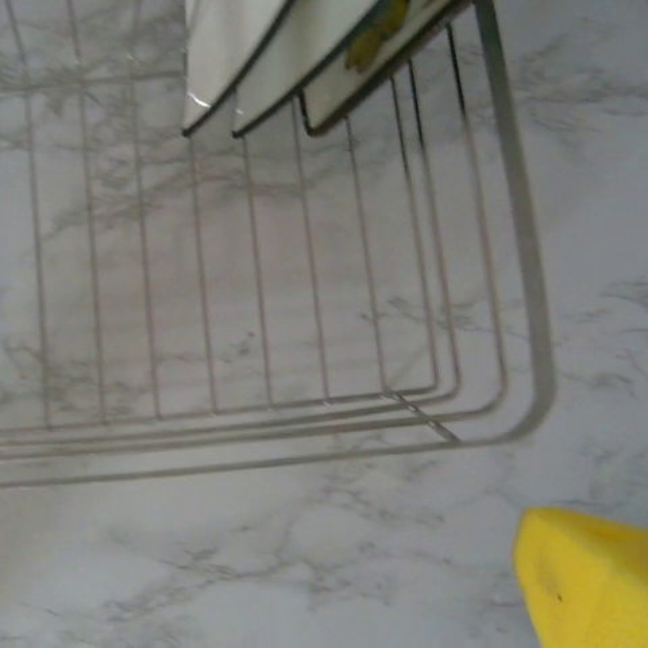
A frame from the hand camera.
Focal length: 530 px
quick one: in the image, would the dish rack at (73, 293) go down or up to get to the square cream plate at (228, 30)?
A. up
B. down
A. up
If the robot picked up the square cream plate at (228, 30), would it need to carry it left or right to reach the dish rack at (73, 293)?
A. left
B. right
A. left
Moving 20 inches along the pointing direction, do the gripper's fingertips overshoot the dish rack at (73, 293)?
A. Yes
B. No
A. Yes
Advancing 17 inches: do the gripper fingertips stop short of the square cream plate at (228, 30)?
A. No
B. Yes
A. No
